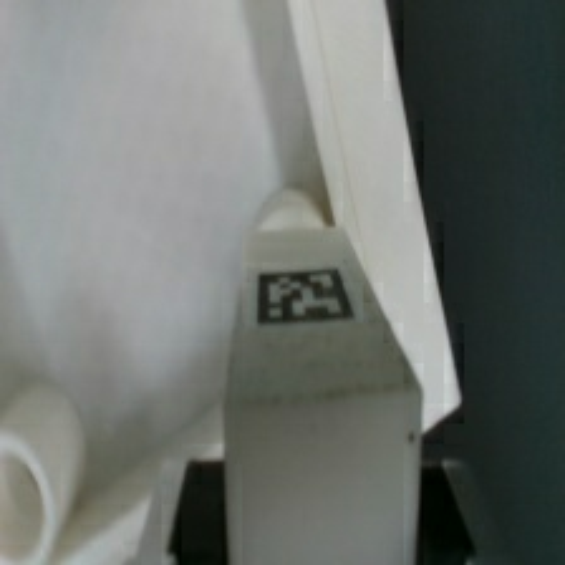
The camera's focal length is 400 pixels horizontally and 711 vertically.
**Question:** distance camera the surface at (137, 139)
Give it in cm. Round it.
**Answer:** From the viewpoint of this photo, the surface at (137, 139) is 16 cm away.

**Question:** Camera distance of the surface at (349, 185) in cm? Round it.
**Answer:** From the viewpoint of this photo, the surface at (349, 185) is 13 cm away.

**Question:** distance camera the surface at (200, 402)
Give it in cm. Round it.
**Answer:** The estimated depth of the surface at (200, 402) from the camera is 17 cm.

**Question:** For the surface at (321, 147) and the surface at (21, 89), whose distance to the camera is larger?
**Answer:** Measured from the camera, the farther of the surface at (321, 147) and the surface at (21, 89) is the surface at (21, 89).

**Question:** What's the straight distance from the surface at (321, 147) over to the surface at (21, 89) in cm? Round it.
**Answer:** In the real scene, the surface at (321, 147) and the surface at (21, 89) are separated by 12 cm, point to point.

